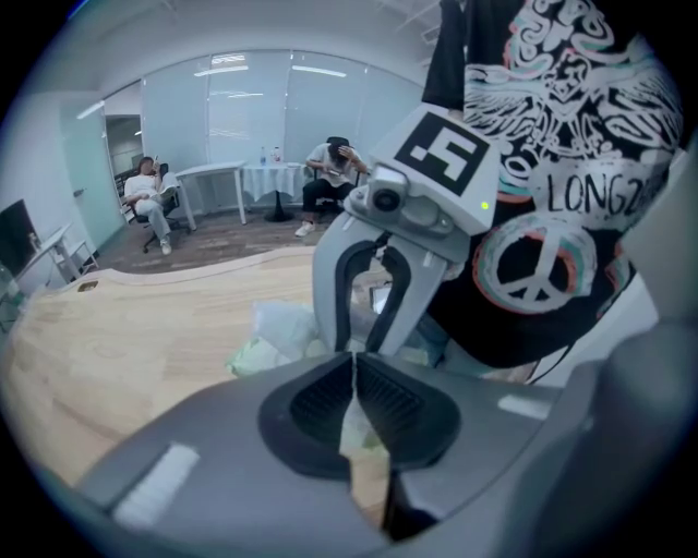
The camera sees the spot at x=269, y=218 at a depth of 205.8 centimetres.
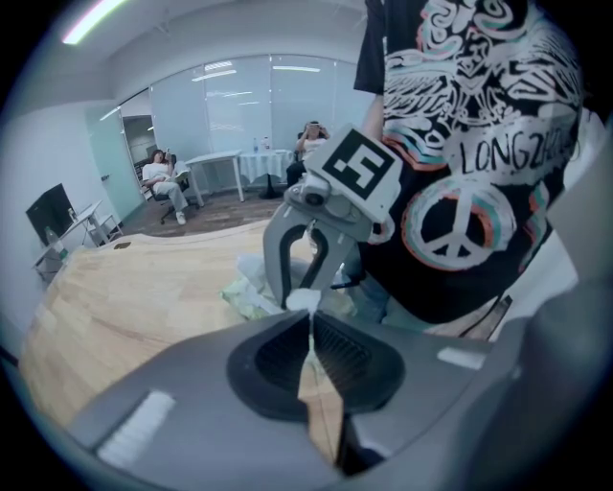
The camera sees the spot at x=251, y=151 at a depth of 209.0 centimetres.
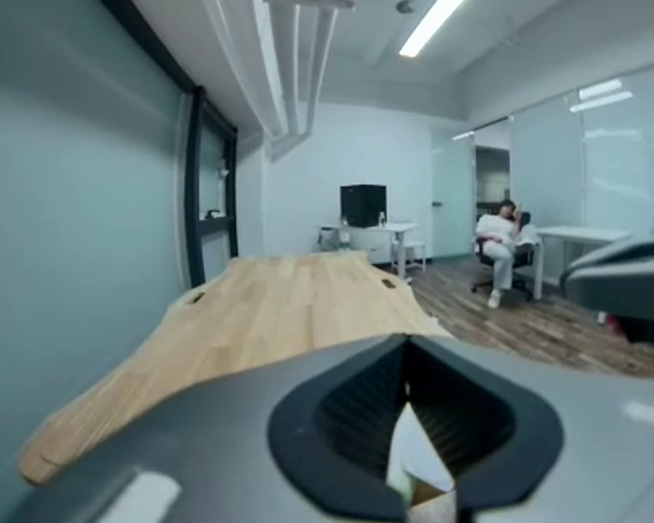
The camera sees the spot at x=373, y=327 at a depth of 59.8 centimetres.
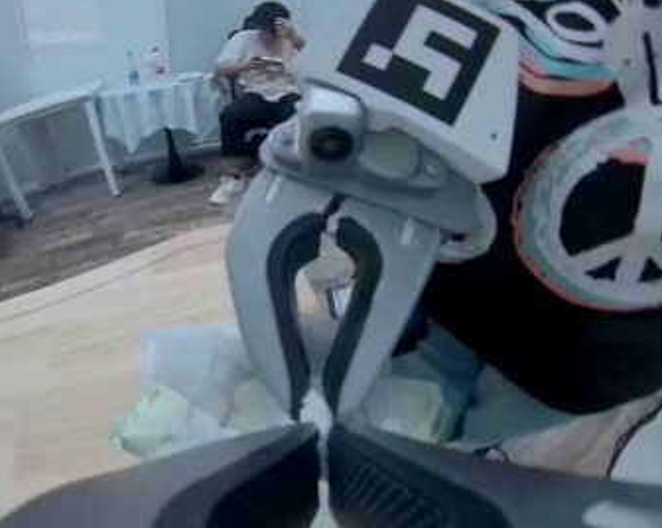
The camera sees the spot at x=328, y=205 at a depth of 12.4 centimetres.
